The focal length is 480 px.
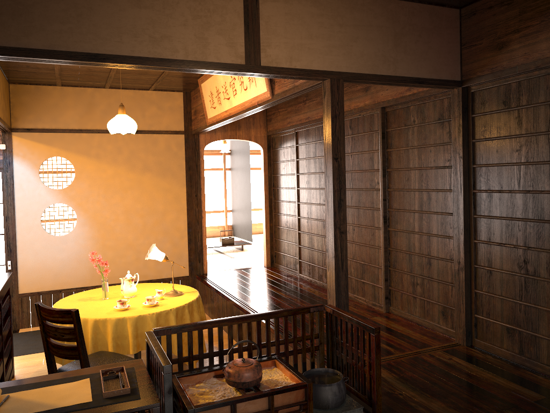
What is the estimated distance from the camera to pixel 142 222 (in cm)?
651

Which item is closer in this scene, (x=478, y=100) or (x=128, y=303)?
(x=478, y=100)

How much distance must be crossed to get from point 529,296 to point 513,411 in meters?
0.88

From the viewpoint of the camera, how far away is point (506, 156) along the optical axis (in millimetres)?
3384

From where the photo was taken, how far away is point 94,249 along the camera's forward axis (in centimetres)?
627

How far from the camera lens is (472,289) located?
3.68m

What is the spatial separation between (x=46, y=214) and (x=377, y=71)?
15040 mm

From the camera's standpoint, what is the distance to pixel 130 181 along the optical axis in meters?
6.43

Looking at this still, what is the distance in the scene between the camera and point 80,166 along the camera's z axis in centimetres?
619

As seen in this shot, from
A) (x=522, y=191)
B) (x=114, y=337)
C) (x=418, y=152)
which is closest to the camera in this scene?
(x=522, y=191)

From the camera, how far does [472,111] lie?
364cm

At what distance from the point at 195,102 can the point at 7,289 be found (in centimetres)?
340

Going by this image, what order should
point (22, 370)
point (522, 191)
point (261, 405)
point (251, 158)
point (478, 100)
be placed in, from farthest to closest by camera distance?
point (251, 158), point (22, 370), point (478, 100), point (522, 191), point (261, 405)

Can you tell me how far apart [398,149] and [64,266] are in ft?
14.5

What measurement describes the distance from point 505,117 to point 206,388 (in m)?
2.68

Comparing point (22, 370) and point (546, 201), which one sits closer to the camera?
point (546, 201)

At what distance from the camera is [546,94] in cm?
308

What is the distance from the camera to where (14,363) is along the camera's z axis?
479 cm

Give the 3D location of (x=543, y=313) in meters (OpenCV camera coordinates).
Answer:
(1.78, 0.80, 3.16)

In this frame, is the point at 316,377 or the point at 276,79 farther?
the point at 276,79

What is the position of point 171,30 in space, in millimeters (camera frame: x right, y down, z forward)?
(-604, -940, 2769)

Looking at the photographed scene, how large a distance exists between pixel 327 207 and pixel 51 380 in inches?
75.9

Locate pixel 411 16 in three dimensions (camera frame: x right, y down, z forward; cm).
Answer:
(99, -128, 346)
